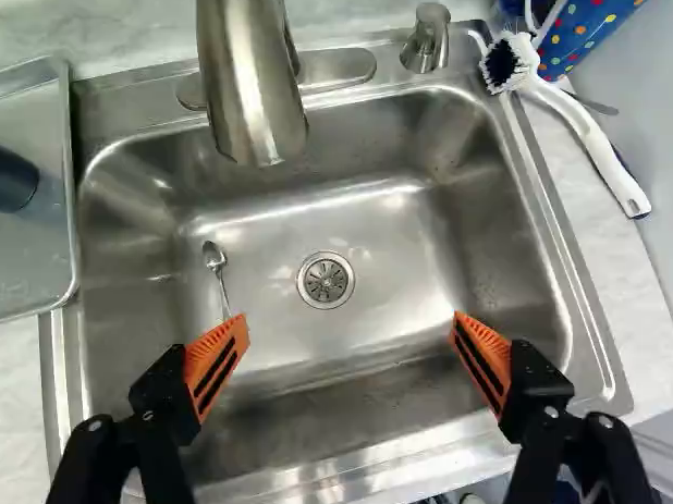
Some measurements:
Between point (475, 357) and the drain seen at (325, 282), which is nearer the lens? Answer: Point (475, 357).
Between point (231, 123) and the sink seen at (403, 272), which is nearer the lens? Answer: Point (231, 123).
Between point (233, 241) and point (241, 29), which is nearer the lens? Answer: Point (241, 29).
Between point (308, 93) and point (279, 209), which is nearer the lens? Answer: Point (308, 93).
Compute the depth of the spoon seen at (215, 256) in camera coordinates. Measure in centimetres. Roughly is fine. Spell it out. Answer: Fifty centimetres.
